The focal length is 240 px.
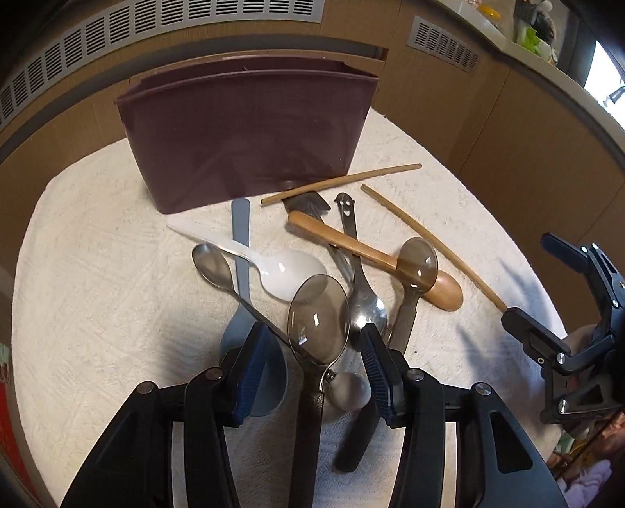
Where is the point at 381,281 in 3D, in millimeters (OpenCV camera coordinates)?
(47, 11, 161)

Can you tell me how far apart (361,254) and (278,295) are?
6.2 cm

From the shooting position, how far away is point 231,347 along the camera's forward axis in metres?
0.12

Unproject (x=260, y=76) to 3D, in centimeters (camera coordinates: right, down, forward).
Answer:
(-3.1, -11.1, 10.7)

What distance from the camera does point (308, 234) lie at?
17.5 cm

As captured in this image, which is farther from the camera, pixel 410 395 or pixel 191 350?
pixel 191 350

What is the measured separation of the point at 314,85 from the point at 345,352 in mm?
167

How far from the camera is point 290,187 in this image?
198 mm

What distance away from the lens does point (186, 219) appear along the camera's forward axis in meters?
0.17

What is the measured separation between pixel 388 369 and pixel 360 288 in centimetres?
7.4

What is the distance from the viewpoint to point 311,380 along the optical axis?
113 mm

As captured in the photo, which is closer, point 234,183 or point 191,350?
point 191,350

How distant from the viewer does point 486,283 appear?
6.86 inches

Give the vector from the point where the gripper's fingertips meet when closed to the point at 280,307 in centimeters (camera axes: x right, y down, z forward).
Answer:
(-2.0, -0.9, 1.1)

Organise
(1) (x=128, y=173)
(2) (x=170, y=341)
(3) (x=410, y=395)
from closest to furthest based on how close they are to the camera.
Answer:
1. (3) (x=410, y=395)
2. (2) (x=170, y=341)
3. (1) (x=128, y=173)

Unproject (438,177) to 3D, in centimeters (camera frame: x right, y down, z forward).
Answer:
(15.3, -10.7, 25.3)

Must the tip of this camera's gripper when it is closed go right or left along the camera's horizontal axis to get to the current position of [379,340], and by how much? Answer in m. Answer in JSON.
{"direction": "right", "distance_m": 0.029}

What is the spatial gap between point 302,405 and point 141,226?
0.18 meters

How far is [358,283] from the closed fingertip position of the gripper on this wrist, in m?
0.04

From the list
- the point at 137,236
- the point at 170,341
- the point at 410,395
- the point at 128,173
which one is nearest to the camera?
the point at 410,395

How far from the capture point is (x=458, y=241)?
0.643 feet

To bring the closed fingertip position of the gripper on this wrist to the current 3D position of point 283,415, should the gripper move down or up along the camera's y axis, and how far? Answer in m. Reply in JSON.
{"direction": "down", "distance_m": 0.044}

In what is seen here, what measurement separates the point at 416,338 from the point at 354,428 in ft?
0.23

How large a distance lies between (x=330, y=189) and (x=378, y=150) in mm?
110

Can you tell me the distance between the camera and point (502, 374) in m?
0.13

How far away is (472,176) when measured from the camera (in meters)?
0.64
